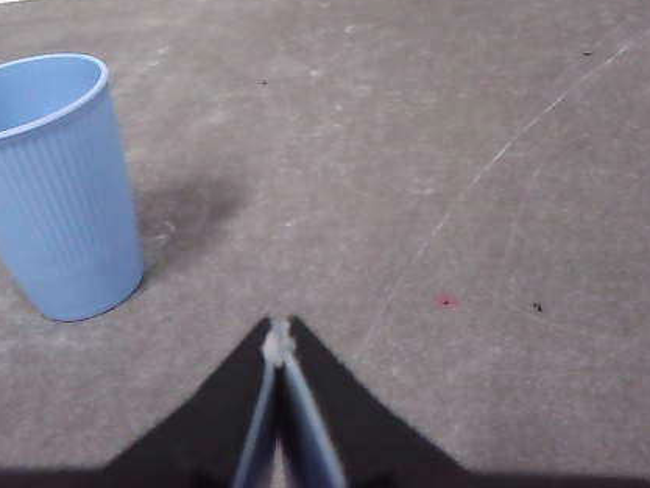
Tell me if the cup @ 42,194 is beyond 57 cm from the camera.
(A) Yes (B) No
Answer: B
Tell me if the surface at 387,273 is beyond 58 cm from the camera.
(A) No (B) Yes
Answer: A
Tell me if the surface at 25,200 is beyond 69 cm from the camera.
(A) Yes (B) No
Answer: B
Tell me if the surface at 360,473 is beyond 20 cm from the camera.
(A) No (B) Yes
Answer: A
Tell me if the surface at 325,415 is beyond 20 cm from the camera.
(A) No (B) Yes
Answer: A
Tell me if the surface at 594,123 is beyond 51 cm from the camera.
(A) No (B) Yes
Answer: A
